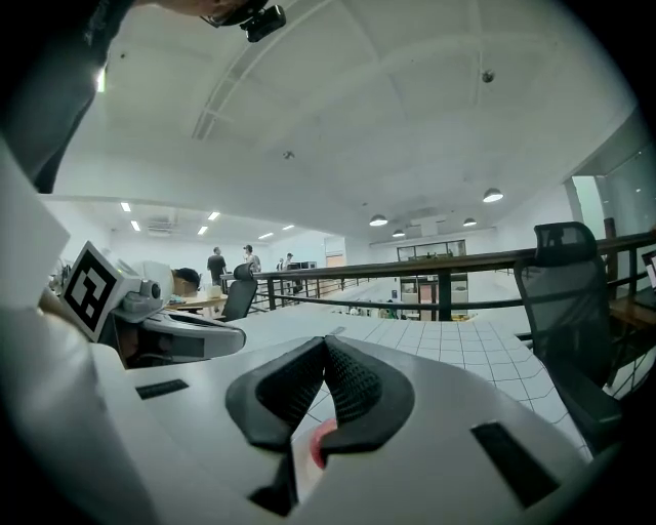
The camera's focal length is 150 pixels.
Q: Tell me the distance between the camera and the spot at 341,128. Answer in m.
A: about 2.40 meters
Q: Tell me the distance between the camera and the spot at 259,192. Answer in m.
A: about 2.86 meters
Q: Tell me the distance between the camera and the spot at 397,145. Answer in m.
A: about 2.73 meters
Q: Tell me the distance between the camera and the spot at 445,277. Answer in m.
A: about 0.67 meters
